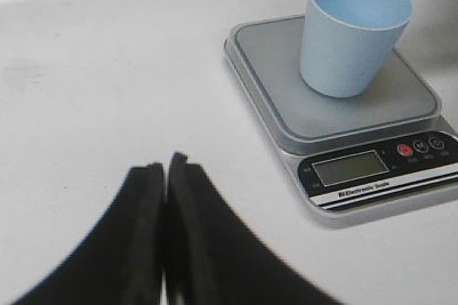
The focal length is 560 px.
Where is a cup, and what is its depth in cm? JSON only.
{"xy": [358, 10], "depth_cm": 45.8}
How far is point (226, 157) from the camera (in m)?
0.456
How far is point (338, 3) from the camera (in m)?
0.455
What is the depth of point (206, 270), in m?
0.077
